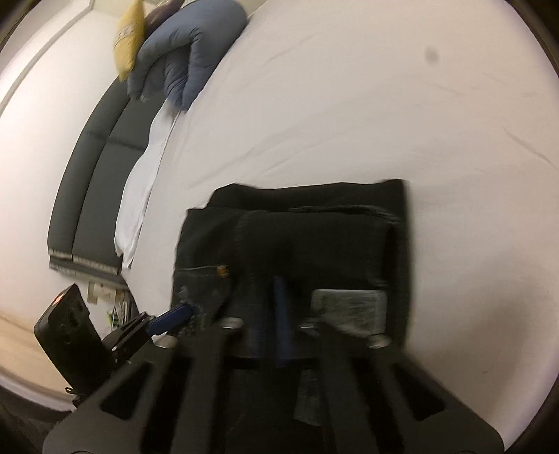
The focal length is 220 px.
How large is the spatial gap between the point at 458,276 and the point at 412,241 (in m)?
0.036

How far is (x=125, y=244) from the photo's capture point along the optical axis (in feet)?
3.262

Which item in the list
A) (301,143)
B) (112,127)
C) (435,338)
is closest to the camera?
(435,338)

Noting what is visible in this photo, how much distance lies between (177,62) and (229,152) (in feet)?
2.611

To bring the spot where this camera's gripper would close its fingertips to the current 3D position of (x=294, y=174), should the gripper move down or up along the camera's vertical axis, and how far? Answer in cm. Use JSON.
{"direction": "up", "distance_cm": 8.7}

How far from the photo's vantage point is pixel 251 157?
0.864 ft

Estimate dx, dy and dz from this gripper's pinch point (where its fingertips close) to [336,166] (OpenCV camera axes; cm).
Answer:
(4.7, -8.6, 3.3)

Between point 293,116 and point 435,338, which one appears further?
point 293,116

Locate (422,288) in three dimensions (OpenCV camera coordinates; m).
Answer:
(0.082, 0.034, 0.099)

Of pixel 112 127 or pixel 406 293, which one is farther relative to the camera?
pixel 112 127

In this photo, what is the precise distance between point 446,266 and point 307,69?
265 millimetres

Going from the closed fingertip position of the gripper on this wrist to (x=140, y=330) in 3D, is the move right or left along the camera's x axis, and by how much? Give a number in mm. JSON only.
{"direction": "left", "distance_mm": 105}

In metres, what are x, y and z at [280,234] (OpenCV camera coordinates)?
(0.002, 0.003, 0.131)

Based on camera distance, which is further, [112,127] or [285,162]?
[112,127]

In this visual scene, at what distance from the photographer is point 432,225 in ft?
0.336

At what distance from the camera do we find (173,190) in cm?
53.1

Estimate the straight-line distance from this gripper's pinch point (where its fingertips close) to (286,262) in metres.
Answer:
0.017

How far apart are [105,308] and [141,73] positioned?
191.7 cm

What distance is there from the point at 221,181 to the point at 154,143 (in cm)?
116.1

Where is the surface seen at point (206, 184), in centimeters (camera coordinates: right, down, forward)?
(-12.1, -7.6, 35.3)

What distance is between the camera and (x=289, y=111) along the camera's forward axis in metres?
0.226

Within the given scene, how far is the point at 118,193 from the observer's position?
4.706 feet

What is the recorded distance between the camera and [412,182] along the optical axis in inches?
4.58

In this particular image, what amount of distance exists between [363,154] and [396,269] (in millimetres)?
89

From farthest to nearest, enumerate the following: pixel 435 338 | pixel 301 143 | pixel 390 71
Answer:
pixel 301 143 > pixel 390 71 > pixel 435 338

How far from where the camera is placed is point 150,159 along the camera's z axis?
108.7 centimetres

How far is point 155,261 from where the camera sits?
521 millimetres
